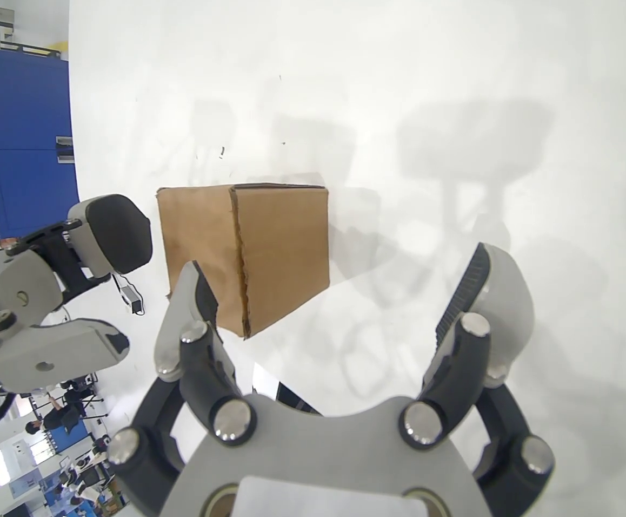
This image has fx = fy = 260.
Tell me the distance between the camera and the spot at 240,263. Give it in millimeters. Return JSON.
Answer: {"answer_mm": 135}
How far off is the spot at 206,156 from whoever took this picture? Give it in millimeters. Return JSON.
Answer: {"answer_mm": 256}
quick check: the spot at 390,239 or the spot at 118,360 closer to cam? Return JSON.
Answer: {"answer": "spot at 118,360"}
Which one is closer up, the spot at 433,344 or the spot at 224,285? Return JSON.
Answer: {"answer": "spot at 224,285"}
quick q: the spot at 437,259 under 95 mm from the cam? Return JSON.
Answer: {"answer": false}
